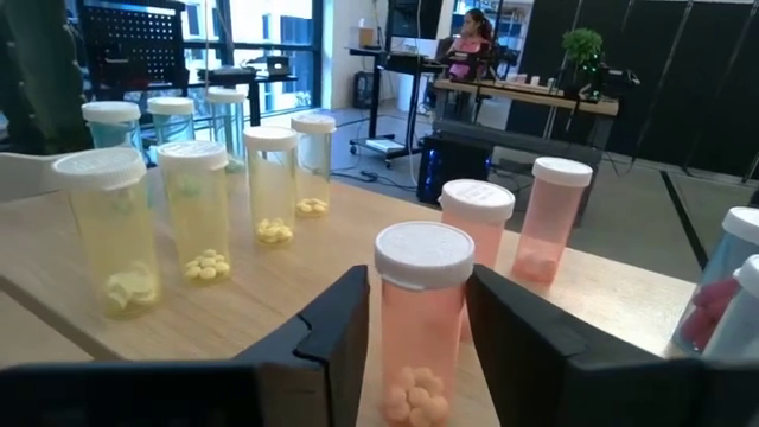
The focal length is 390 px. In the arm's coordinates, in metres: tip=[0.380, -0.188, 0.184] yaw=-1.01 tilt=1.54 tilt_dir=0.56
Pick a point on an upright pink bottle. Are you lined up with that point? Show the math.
Upright pink bottle: pixel (423, 320)
Spot straight below the gripper: (424, 278)
Offset right in the image ≈ -0.001 m
Offset up in the image ≈ -0.013 m
Image right, in the arm's axes = (cos(yaw), sin(yaw)) = (cos(-1.01), sin(-1.01)) = (0.532, -0.847)
Image up, in the arm's axes = (-sin(yaw), cos(yaw)) = (0.847, 0.532)
Move = offset right × image right + offset up × image up = -0.001 × (0.532, -0.847) + (-0.013) × (0.847, 0.532) = (-0.012, -0.006) m
New position = tip + move = (0.380, -0.188) + (-0.012, -0.006) = (0.368, -0.194) m
Distance to move = √((-0.012)² + (-0.006)²) = 0.013 m
Lined up (within 0.02 m)? 0.013 < 0.02, so yes
